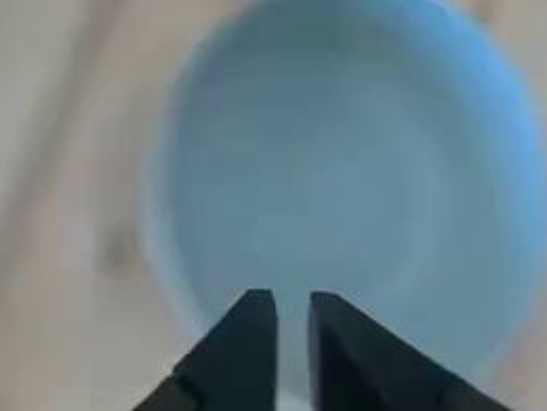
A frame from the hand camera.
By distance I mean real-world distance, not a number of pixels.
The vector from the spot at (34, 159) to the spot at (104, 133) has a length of 1 in.
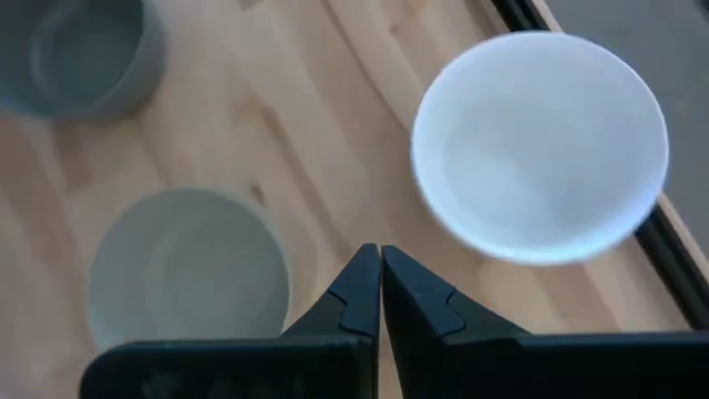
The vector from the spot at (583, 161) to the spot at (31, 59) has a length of 19 in.
